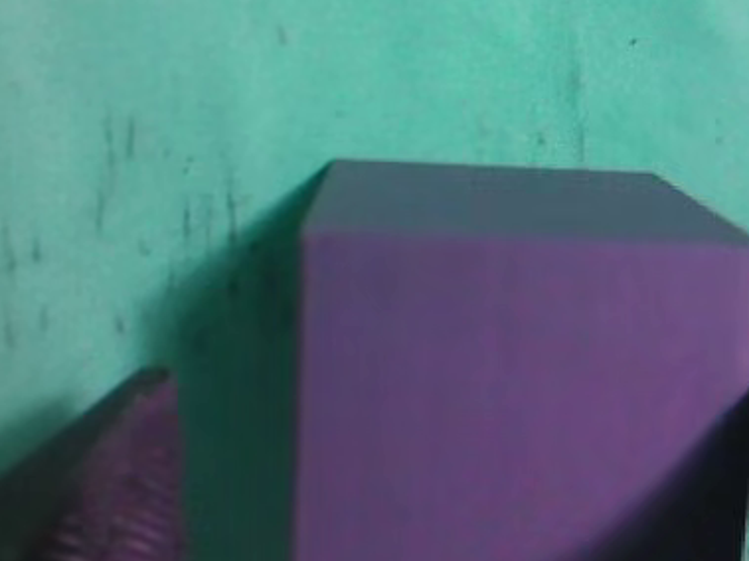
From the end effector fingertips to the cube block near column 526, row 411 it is 0.4 inches.
